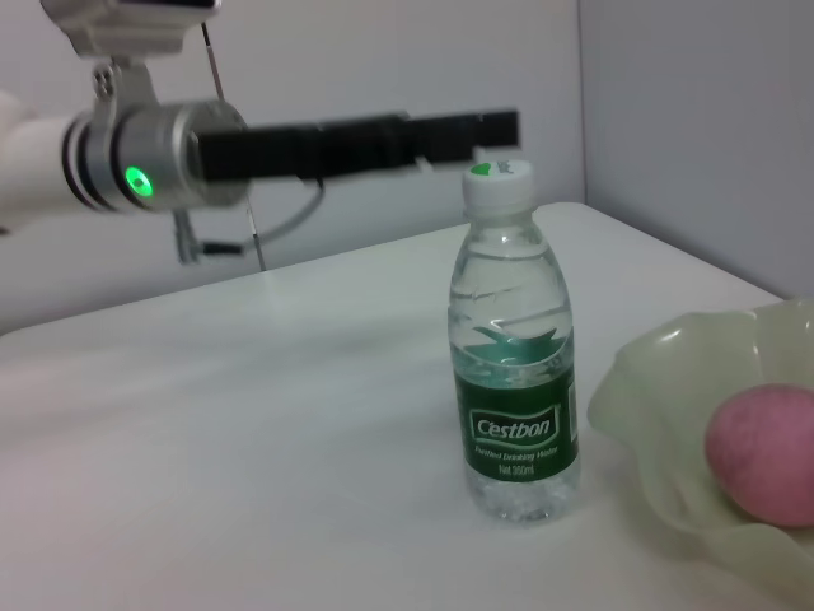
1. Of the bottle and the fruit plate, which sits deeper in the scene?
The farther one is the fruit plate.
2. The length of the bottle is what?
About 177 millimeters, I think.
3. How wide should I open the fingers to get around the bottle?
It's about 57 millimeters across.
